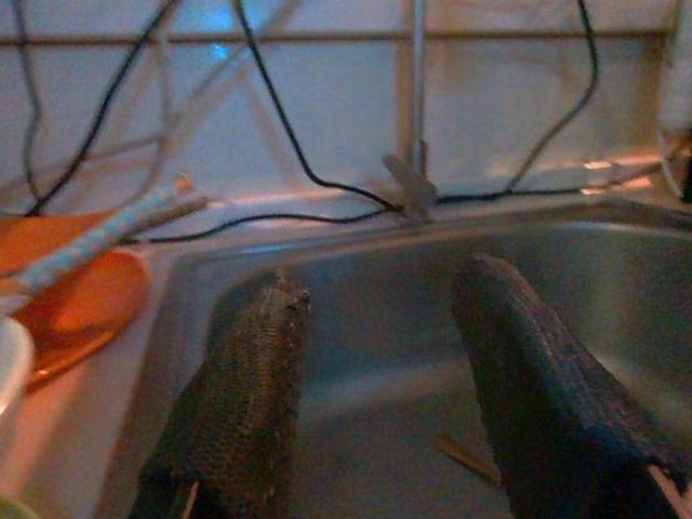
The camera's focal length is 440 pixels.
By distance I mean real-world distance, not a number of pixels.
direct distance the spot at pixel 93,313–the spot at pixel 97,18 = 0.27 meters
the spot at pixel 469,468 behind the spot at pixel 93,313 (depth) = 0.09 meters
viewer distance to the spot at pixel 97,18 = 0.38 meters
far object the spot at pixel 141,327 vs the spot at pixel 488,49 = The spot at pixel 488,49
